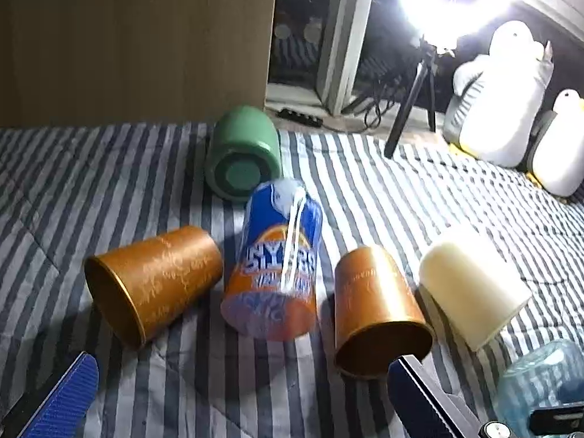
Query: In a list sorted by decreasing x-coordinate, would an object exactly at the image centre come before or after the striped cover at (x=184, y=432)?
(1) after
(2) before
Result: (2) before
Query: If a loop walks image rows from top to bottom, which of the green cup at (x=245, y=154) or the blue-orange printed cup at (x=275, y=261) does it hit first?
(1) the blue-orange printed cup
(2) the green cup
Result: (2) the green cup
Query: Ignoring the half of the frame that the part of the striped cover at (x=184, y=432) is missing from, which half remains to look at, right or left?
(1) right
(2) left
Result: (2) left
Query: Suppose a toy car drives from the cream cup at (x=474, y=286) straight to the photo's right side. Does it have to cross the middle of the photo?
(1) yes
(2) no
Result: (2) no
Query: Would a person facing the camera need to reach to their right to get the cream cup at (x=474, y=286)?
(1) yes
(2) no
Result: (2) no
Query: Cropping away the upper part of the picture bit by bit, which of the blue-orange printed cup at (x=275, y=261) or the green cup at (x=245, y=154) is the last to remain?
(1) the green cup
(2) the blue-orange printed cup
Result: (2) the blue-orange printed cup
